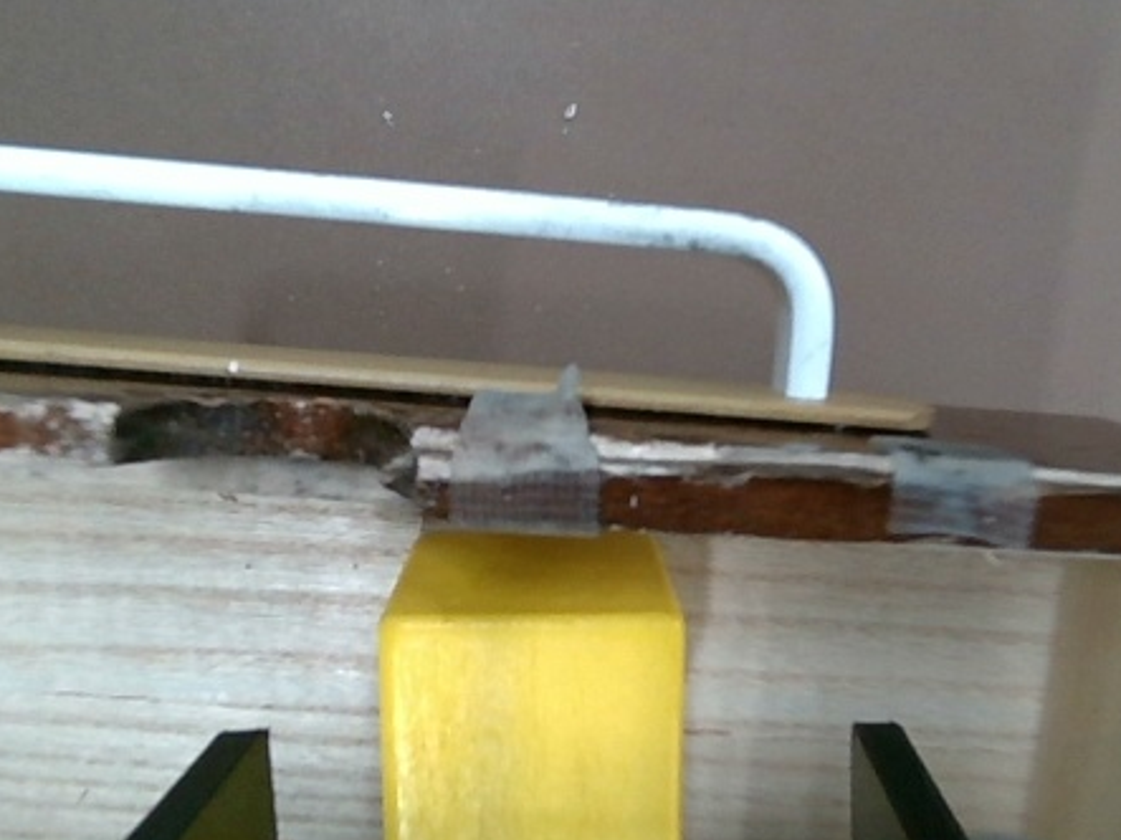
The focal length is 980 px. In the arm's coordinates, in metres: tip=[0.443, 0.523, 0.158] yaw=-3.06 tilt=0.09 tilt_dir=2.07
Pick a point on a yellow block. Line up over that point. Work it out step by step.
Yellow block: at (530, 648)
Spot straight below the gripper: (564, 742)
Gap right in the image ≈ -0.005 m
Gap up in the image ≈ 0.022 m
Image right, in the arm's axes = (cos(yaw), sin(yaw)) = (cos(-3.06), sin(-3.06)) = (-0.997, -0.082)
Image up, in the arm's axes = (-sin(yaw), cos(yaw)) = (0.082, -0.997)
Move = gap right × image right + gap up × image up = -0.005 × (-0.997, -0.082) + 0.022 × (0.082, -0.997) = (0.007, -0.022) m
New position = tip + move = (0.443, 0.523) + (0.007, -0.022) = (0.450, 0.501) m
Distance to move = √(0.007² + (-0.022)²) = 0.023 m
Lined up to begin with (within 0.02 m)? 0.023 ≥ 0.02, so no
